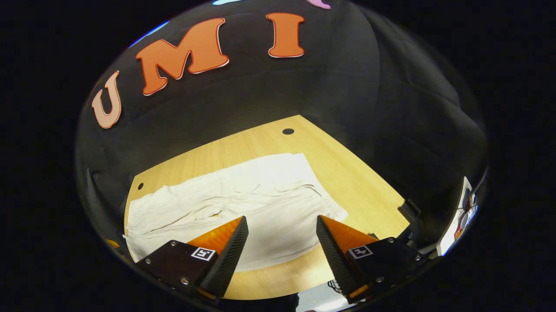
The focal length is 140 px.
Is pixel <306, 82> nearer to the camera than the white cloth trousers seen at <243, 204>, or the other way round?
the white cloth trousers seen at <243, 204>
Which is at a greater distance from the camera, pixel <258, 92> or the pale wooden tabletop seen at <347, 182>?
pixel <258, 92>
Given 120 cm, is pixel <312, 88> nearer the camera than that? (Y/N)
Y
